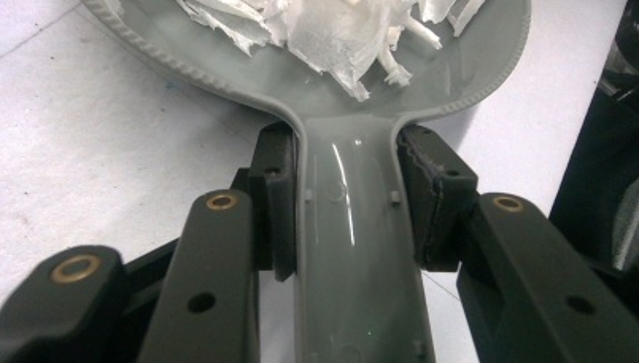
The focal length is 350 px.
Is the distance from the camera to pixel 53,249 smaller than the distance from the camera to the scraps located at 344,23? (yes/no)
Yes

Is the distance from the camera to pixel 369,214 smaller than the distance from the camera to pixel 526,85? (yes/no)
Yes

Is the distance from the camera to pixel 113,97 smaller than the distance from the camera to pixel 352,247? (yes/no)
No

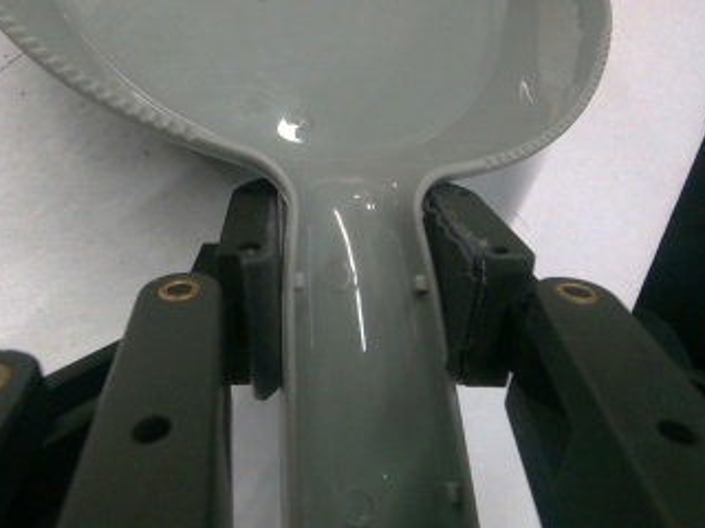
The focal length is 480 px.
Is the distance from the camera to pixel 137,500 smaller than the distance from the camera to the dustpan handle located at 360,364? (yes/no)
Yes

Is the distance from the camera to pixel 199,359 smaller than the distance from the camera to pixel 338,306? (yes/no)
Yes

Is the distance from the camera to pixel 172,300 smaller than the distance from the camera to pixel 139,232? (yes/no)
Yes

